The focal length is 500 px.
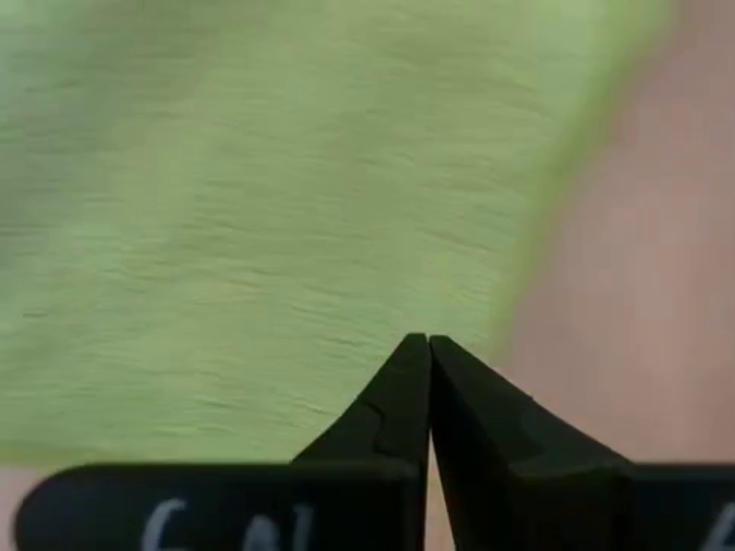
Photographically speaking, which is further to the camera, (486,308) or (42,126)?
(486,308)

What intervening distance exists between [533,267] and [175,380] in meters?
0.110

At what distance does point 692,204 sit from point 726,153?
0.016m

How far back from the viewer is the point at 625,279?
14.9 cm

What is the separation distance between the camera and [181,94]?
0.121m

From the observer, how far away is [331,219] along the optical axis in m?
0.134

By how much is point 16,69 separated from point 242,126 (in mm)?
51

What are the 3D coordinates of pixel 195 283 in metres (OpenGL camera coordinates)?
(-0.047, -0.002, -0.137)

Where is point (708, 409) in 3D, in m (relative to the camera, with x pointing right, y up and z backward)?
(0.121, -0.048, -0.171)

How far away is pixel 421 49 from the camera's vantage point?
122 millimetres

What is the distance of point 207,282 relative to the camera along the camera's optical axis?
0.450 ft

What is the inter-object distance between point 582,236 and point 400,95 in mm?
67

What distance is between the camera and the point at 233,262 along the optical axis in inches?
5.35

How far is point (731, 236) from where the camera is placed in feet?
0.486

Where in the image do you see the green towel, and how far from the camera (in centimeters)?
(253, 215), 13.2 centimeters

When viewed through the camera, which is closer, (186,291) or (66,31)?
(66,31)

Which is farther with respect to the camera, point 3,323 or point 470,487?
point 3,323

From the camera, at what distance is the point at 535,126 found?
13.1 cm
